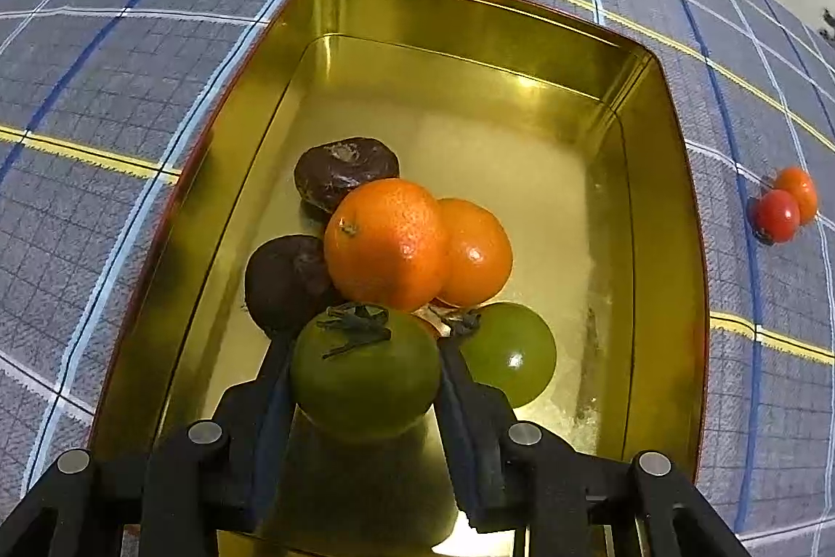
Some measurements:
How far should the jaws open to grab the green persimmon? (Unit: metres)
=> 0.035
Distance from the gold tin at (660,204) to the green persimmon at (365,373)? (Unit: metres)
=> 0.148
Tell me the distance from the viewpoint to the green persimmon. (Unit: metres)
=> 0.096
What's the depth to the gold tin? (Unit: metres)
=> 0.159
